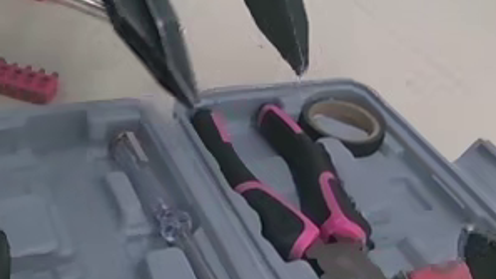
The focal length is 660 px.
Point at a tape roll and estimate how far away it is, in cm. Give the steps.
Pixel: (351, 122)
Endpoints: (303, 105), (383, 139)
Span in the image = sqrt((383 - 303)^2 + (139 - 105)^2) = 87 px
Physical span ≈ 4.4 cm
Distance from the camera = focal length * physical span / span in the image = 660 * 4.4 / 87 = 33.4 cm
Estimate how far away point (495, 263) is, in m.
0.091
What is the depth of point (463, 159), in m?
0.316
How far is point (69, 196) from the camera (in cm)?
26.7
